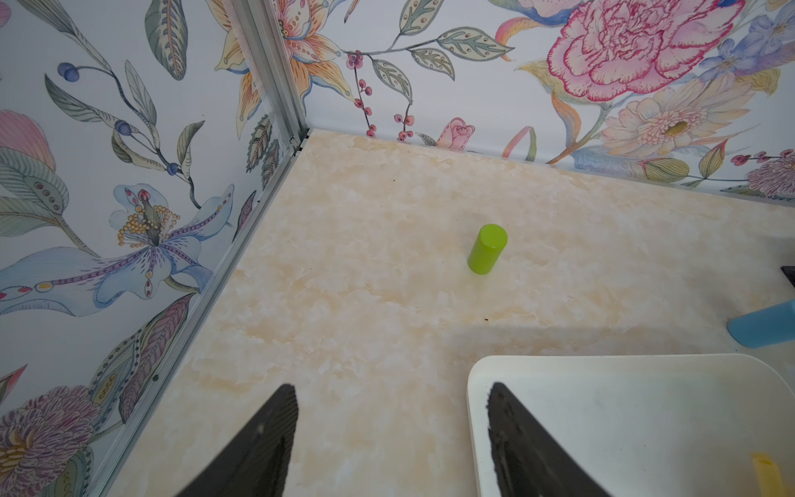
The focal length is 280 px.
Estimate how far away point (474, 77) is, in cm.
37.4
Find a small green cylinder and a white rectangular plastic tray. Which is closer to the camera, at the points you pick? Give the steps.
Small green cylinder: at (492, 237), depth ≈ 28.9 cm
White rectangular plastic tray: at (661, 423), depth ≈ 25.3 cm
Comparison: 25.3 < 28.9
Closer: white rectangular plastic tray
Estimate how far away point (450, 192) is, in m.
0.40
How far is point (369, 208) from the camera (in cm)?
38.1
